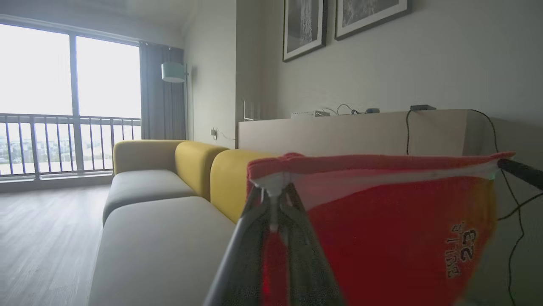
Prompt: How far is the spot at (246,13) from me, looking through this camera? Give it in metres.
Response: 1.76

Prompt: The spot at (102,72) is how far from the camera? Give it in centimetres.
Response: 293

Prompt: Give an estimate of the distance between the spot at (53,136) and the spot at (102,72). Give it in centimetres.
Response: 111

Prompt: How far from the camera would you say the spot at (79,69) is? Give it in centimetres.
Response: 279

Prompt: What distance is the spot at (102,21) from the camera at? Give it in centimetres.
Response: 269

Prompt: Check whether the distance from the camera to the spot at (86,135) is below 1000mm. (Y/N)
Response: N

